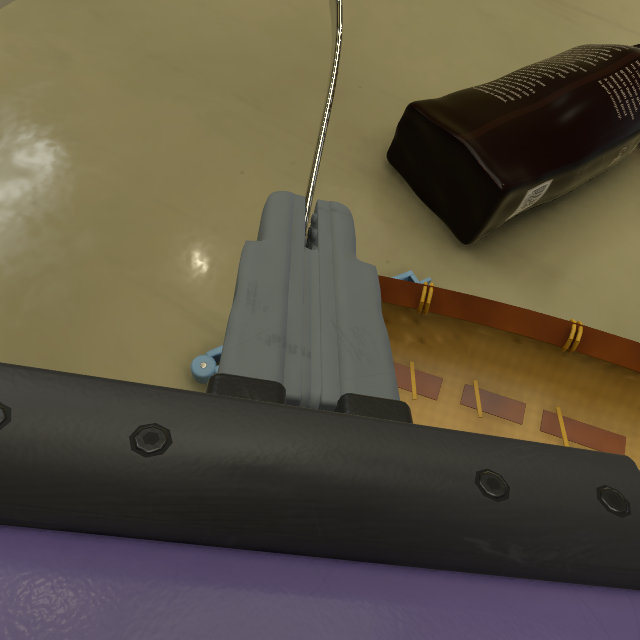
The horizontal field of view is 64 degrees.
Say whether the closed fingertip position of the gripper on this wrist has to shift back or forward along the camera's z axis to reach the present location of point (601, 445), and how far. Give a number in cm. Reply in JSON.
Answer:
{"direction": "forward", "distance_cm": 6.0}

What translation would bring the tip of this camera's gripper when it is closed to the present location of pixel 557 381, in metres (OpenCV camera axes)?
(0.107, 0.050, 0.069)

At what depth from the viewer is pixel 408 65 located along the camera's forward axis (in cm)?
53.4

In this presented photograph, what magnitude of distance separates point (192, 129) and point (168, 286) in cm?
15.9

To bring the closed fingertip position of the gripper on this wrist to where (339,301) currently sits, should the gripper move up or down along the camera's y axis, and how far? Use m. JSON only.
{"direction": "down", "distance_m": 0.020}

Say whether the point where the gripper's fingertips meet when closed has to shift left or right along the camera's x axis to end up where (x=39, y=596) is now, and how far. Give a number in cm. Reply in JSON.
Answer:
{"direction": "left", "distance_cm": 1.9}

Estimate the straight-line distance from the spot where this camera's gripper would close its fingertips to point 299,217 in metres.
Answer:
0.020

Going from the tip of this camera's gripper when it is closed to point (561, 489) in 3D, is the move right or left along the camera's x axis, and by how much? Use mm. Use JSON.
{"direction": "right", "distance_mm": 38}

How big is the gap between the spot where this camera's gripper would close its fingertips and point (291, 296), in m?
0.050

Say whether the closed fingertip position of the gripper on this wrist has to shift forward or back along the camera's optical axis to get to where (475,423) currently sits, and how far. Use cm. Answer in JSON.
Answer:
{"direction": "forward", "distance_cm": 6.6}

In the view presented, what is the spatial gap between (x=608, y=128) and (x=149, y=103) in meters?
0.392

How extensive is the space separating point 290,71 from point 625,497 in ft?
1.664

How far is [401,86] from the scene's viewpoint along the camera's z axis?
0.515 metres

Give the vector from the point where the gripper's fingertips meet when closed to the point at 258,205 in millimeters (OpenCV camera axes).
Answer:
(-43, -67, 259)

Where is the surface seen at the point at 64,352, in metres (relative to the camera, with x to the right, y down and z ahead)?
(-0.161, 0.021, 0.326)

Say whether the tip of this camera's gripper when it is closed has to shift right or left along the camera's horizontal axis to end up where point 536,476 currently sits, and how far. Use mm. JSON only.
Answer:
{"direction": "right", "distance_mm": 35}

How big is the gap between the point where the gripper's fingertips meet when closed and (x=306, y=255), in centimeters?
3.4

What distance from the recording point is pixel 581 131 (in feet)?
1.394

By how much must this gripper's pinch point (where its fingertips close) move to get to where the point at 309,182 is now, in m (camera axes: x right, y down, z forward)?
(0.002, -0.017, 0.000)

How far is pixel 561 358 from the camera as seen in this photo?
21.7 cm
